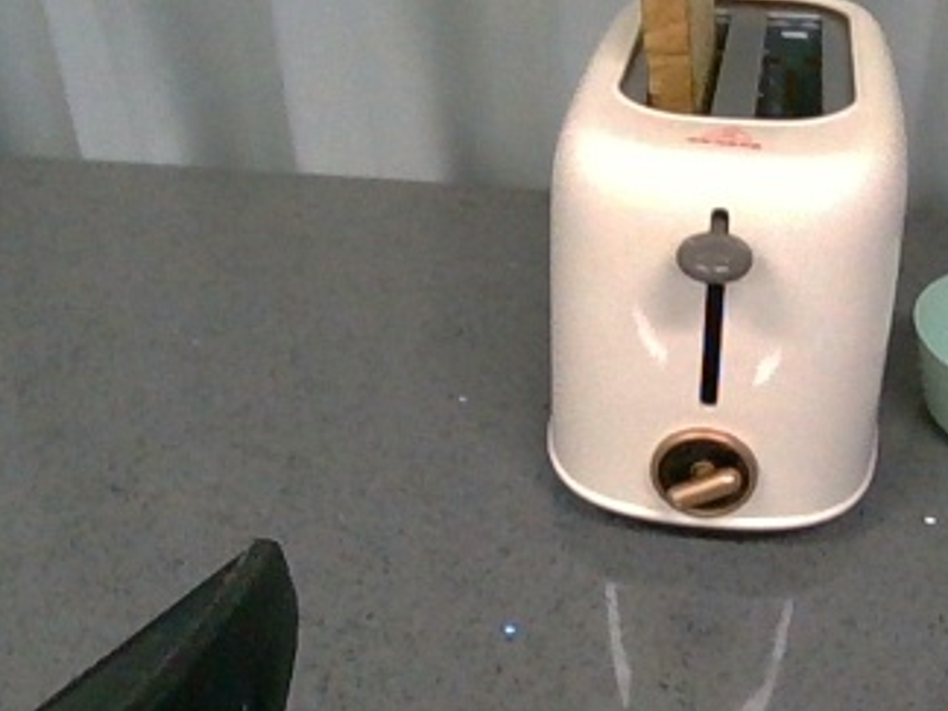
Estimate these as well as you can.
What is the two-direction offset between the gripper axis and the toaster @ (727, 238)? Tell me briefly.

Shift 1.7 cm right and 8.7 cm down.

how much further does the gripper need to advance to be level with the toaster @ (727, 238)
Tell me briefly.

That'd be 26.0 cm.

